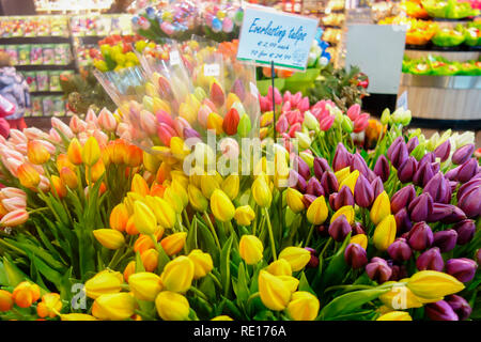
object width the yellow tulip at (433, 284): 3 centimetres
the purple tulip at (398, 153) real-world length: 5 centimetres
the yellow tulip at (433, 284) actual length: 6 centimetres
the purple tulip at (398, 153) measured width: 3 centimetres
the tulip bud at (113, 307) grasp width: 3 centimetres
